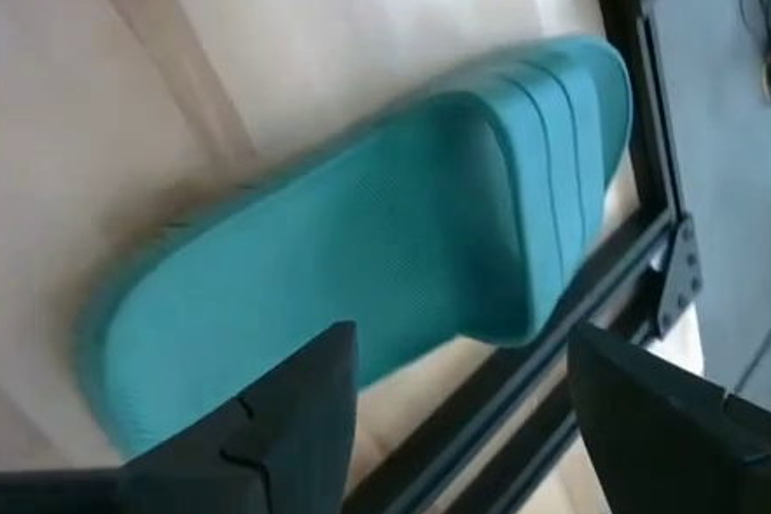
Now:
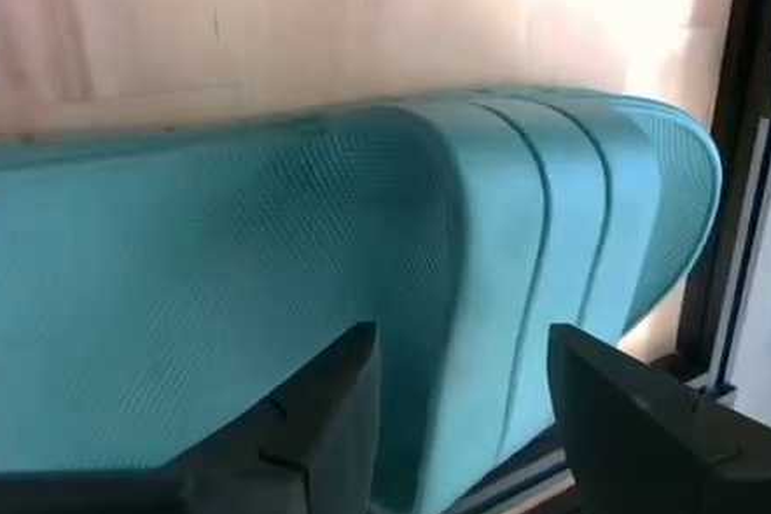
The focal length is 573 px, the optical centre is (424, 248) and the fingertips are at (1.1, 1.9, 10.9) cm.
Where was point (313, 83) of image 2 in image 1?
[366, 93]
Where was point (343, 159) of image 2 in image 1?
[418, 135]
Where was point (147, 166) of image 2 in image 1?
[319, 179]
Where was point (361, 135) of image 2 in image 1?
[426, 117]
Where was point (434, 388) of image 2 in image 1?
[525, 259]
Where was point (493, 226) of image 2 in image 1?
[524, 147]
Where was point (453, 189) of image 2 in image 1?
[499, 129]
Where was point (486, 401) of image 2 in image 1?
[548, 250]
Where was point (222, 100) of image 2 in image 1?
[320, 121]
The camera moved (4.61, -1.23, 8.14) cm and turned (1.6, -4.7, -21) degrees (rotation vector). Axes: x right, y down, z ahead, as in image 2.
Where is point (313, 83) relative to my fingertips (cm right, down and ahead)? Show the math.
In image 1: (366, 93)
Lens distortion: small
Without the rotation = (366, 93) rotated by (-1.6, 4.7, 21) degrees = (468, 108)
Shift in x = 468 − 313 = 155 px
Pixels from centre = 468 − 424 = 44 px
Depth = (focal length × move right − pixels from centre × move ahead) ÷ shift = (573 × 4.61 − 44 × 8.14) ÷ 155 = (2641.53 − 358.16) ÷ 155 = 2283.37 ÷ 155 = 14.7 cm
Right of the camera = (x − centre x) × depth ÷ focal length = (313 − 424) × 14.7 ÷ 573 = -2.8 cm
Down from the camera = (y − centre y) × depth ÷ focal length = (83 − 248) × 14.7 ÷ 573 = -4.2 cm
Offset = (right, down, depth) − fingertips = (-2.8, -4.2, 14.7) − (1.1, 1.9, 10.9) = (-3.9, -6.1, 3.8) cm
Between the fingers? no
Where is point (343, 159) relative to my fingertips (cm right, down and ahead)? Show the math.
In image 1: (418, 135)
Lens distortion: small
Without the rotation = (418, 135) rotated by (-1.6, 4.7, 21) degrees = (502, 165)
Shift in x = 502 − 343 = 159 px
Pixels from centre = 502 − 424 = 78 px
Depth = (focal length × move right − pixels from centre × move ahead) ÷ shift = (573 × 4.61 − 78 × 8.14) ÷ 159 = (2641.53 − 634.92) ÷ 159 = 2006.61 ÷ 159 = 12.6 cm
Right of the camera = (x − centre x) × depth ÷ focal length = (343 − 424) × 12.6 ÷ 573 = -1.8 cm
Down from the camera = (y − centre y) × depth ÷ focal length = (159 − 248) × 12.6 ÷ 573 = -2.0 cm
Offset = (right, down, depth) − fingertips = (-1.8, -2.0, 12.6) − (1.1, 1.9, 10.9) = (-2.9, -3.9, 1.7) cm
Between the fingers? no
